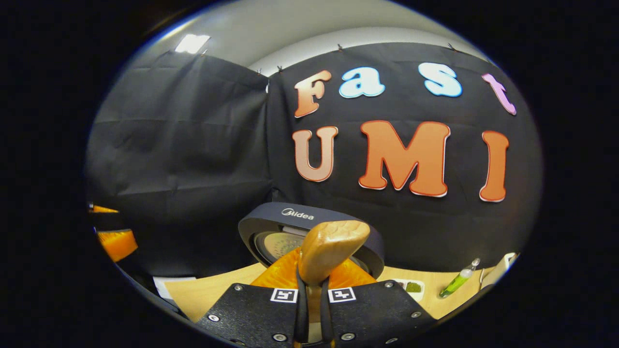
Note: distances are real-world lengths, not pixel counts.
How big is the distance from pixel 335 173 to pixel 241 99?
2.830 ft

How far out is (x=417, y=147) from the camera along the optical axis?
50.2 centimetres

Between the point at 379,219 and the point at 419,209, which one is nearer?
the point at 419,209

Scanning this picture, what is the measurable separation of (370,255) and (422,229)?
0.556 metres

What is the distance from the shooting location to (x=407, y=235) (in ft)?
1.707

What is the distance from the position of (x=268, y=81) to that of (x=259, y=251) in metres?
1.372

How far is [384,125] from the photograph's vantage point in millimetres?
580

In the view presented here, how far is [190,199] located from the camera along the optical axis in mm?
693

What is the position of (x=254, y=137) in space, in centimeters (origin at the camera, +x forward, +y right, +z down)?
(99.0, -39.2, -31.6)

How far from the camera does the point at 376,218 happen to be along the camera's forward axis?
2.021ft

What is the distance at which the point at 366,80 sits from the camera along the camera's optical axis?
0.608 m

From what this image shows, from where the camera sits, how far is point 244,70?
846 mm

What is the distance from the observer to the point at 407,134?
0.522 m

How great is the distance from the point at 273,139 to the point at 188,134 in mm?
582

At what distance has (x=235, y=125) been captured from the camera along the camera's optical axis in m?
0.870

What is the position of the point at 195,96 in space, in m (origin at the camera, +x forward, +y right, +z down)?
(0.638, -0.724, -0.574)

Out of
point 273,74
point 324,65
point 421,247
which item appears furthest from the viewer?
point 273,74

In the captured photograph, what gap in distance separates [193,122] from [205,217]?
2.167 feet

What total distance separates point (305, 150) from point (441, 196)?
2.402 feet

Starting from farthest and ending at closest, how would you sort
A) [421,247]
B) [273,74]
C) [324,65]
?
[273,74] > [324,65] > [421,247]

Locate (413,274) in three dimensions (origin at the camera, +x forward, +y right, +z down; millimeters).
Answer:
(419, 435, 468)

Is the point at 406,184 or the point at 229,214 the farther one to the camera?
the point at 229,214

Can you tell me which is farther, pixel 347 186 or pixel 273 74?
pixel 273 74
